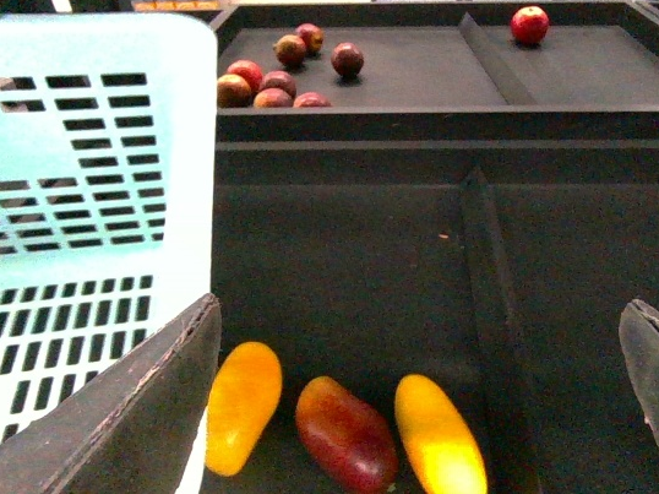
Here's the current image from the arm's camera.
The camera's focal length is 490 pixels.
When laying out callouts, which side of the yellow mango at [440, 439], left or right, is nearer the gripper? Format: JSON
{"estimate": "left"}
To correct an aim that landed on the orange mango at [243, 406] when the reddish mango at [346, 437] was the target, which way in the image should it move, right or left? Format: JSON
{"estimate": "right"}
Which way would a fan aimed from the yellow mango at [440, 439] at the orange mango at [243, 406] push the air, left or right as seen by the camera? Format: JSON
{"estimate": "left"}
